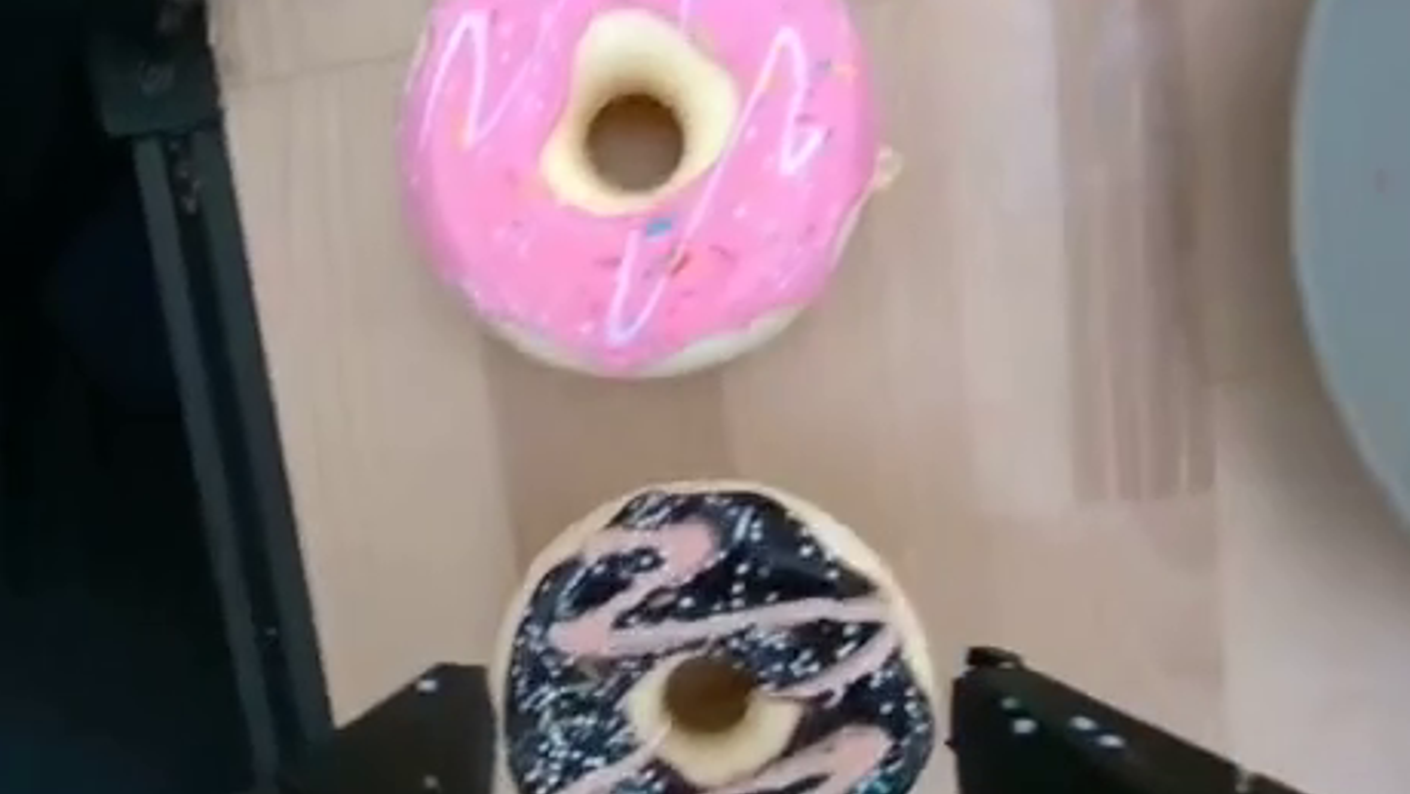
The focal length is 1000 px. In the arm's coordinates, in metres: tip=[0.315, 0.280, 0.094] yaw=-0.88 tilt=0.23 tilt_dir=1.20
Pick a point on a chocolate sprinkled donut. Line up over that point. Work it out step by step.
Chocolate sprinkled donut: at (712, 642)
Where the gripper would land: (727, 567)
Offset right in the picture ≈ -0.002 m
Offset up in the picture ≈ -0.014 m
Picture right, in the arm's axes = (cos(yaw), sin(yaw)) = (cos(-0.88), sin(-0.88)) = (0.637, -0.771)
Picture up, in the arm's axes = (-sin(yaw), cos(yaw)) = (0.771, 0.637)
Move = offset right · picture right + offset up · picture up = -0.002 · (0.637, -0.771) + (-0.014) · (0.771, 0.637) = (-0.012, -0.007) m
Goal = tip + move = (0.315, 0.280) + (-0.012, -0.007) = (0.303, 0.273) m
Distance to move = √((-0.012)² + (-0.007)²) = 0.014 m
Already lined up (within 0.02 m)? 0.014 < 0.02, so yes
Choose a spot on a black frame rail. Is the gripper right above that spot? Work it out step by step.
Black frame rail: at (225, 421)
Where the gripper would land: (727, 567)
Offset right in the picture ≈ -0.104 m
Offset up in the picture ≈ 0.021 m
Picture right, in the arm's axes = (cos(yaw), sin(yaw)) = (cos(-0.88), sin(-0.88)) = (0.637, -0.771)
Picture up, in the arm's axes = (-sin(yaw), cos(yaw)) = (0.771, 0.637)
Move = offset right · picture right + offset up · picture up = -0.104 · (0.637, -0.771) + 0.021 · (0.771, 0.637) = (-0.050, 0.094) m
Goal = tip + move = (0.315, 0.280) + (-0.050, 0.094) = (0.265, 0.374) m
Distance to move = √((-0.050)² + 0.094²) = 0.106 m
Lined up (within 0.02 m)? 0.106 ≥ 0.02, so no
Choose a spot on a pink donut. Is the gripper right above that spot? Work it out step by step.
Pink donut: at (639, 145)
Where the gripper would land: (727, 567)
Offset right in the picture ≈ -0.017 m
Offset up in the picture ≈ 0.072 m
Picture right, in the arm's axes = (cos(yaw), sin(yaw)) = (cos(-0.88), sin(-0.88)) = (0.637, -0.771)
Picture up, in the arm's axes = (-sin(yaw), cos(yaw)) = (0.771, 0.637)
Move = offset right · picture right + offset up · picture up = -0.017 · (0.637, -0.771) + 0.072 · (0.771, 0.637) = (0.045, 0.059) m
Goal = tip + move = (0.315, 0.280) + (0.045, 0.059) = (0.360, 0.339) m
Distance to move = √(0.045² + 0.059²) = 0.074 m
Lined up (within 0.02 m)? 0.074 ≥ 0.02, so no
